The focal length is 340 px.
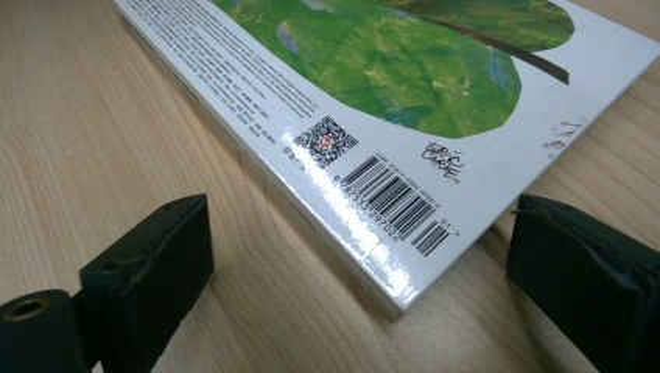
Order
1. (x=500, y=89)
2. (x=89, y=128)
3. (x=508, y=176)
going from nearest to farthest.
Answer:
(x=508, y=176) → (x=500, y=89) → (x=89, y=128)

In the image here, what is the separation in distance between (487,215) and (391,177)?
0.025m

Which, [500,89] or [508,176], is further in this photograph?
[500,89]

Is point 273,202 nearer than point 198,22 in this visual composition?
Yes

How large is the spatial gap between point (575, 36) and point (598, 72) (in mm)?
18

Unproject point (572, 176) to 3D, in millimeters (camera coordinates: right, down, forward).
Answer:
(80, -3, 110)

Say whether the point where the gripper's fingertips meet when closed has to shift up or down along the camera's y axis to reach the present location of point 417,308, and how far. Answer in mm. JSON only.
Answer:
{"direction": "down", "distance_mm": 27}

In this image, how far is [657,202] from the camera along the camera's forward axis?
105 mm

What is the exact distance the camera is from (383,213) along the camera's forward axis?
8.7 cm

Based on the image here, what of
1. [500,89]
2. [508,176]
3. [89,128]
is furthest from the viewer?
[89,128]

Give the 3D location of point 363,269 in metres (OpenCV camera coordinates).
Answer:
(0.009, 0.021, 0.087)

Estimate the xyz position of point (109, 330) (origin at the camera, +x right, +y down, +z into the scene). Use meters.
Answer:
(-0.036, 0.024, 0.056)

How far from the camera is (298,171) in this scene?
0.332 ft

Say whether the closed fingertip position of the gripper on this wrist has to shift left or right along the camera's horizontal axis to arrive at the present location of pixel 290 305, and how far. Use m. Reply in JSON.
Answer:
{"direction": "left", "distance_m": 0.020}

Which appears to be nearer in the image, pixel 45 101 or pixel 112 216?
pixel 112 216

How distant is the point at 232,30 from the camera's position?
0.132 m

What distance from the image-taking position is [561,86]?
4.30 inches

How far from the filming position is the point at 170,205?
0.077m

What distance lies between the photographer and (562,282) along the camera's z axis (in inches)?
2.66

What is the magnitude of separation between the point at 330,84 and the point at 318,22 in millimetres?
42

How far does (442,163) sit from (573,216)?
3.0 centimetres

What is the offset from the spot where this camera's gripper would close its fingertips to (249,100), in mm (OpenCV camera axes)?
(-36, -36, 3)

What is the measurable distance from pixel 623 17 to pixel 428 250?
146 millimetres

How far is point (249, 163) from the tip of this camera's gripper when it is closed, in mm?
40

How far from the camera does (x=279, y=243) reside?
0.105 meters

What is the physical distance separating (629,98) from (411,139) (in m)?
0.096

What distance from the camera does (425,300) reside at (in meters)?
0.095
